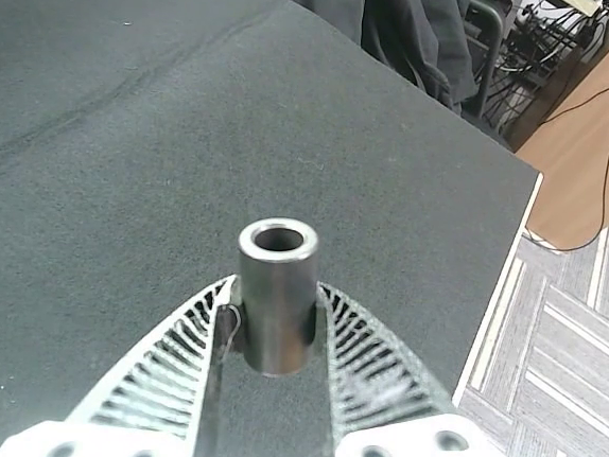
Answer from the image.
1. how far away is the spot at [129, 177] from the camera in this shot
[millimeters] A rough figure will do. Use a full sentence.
The distance between the camera and the spot at [129, 177] comes out to 305 mm.
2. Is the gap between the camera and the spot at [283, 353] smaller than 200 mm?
yes
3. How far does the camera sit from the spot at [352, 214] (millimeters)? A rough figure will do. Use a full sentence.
By my estimate, the spot at [352, 214] is 348 mm from the camera.
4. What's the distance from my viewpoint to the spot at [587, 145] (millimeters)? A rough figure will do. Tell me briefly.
The scene depth at the spot at [587, 145] is 1235 mm.
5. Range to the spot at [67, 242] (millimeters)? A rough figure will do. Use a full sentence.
The spot at [67, 242] has a depth from the camera of 268 mm.
